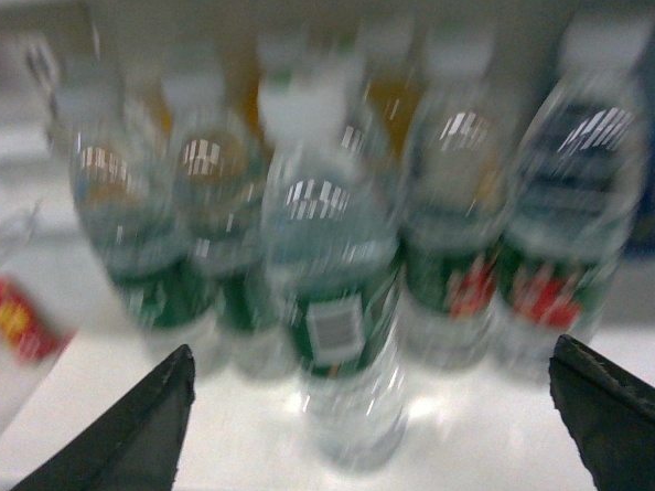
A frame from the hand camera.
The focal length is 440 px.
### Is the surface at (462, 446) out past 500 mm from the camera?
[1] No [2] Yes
1

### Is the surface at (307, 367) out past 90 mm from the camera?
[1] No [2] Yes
2

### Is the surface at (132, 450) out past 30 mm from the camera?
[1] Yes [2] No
1

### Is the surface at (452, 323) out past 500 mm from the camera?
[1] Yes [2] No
2

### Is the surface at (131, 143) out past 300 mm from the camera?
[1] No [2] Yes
1

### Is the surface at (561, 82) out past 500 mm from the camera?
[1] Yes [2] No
2

